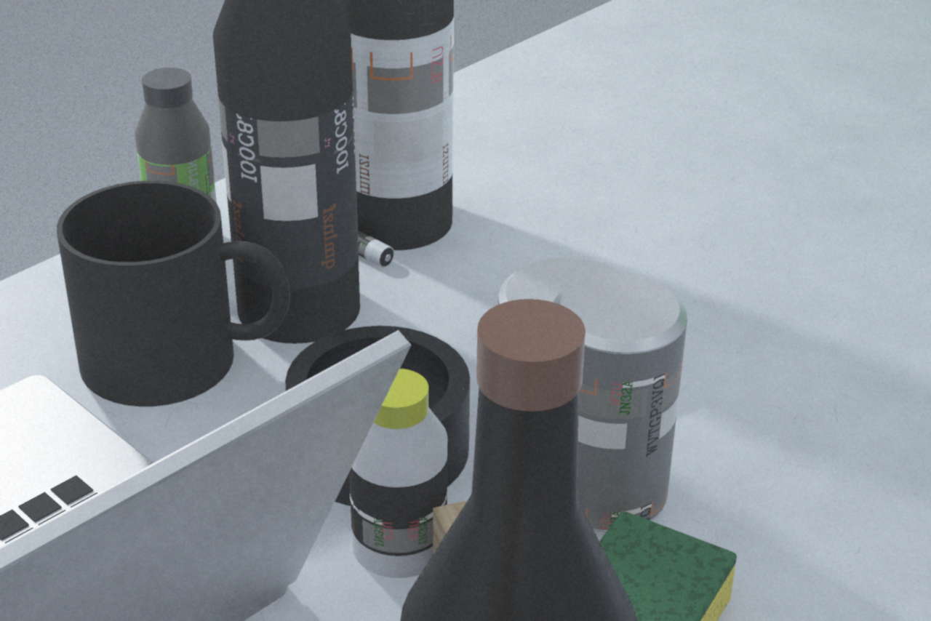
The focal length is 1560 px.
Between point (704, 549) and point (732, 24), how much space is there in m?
0.682

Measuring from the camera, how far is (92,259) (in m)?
0.834

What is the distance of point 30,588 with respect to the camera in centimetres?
52.9

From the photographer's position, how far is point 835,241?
1037 millimetres

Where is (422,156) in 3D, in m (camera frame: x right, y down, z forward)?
(-0.027, -0.097, 0.987)

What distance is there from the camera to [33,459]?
2.712 ft

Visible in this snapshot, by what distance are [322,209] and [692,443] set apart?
24.7cm

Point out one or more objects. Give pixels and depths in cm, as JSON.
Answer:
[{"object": "mug", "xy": [158, 303], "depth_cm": 84.6}]

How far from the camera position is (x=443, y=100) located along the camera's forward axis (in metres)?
0.978

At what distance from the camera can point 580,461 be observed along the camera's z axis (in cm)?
77.6

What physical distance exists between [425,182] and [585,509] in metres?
0.290

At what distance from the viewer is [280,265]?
0.877 m

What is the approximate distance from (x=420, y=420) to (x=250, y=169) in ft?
0.702

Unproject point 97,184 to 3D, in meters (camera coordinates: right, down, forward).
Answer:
(-0.569, -0.195, 2.403)

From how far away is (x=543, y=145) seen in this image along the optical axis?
1142mm

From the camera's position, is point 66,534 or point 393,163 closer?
point 66,534
